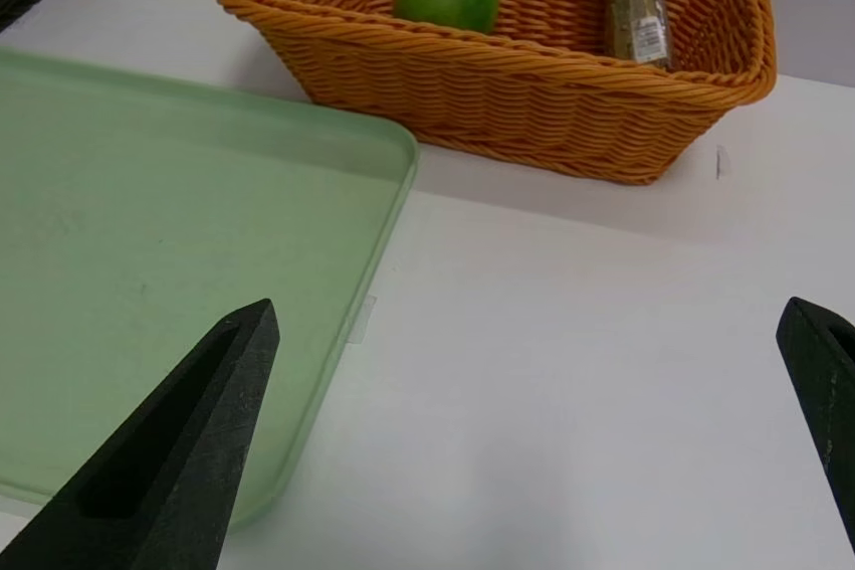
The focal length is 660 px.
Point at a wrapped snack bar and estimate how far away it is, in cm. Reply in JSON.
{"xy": [636, 17], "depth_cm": 39.6}
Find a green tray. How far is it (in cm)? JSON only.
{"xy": [21, 234], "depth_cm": 33.7}
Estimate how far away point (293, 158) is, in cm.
38.9
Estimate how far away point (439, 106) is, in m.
0.374
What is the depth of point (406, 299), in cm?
33.3
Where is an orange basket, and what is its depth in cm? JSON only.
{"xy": [525, 104], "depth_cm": 35.4}
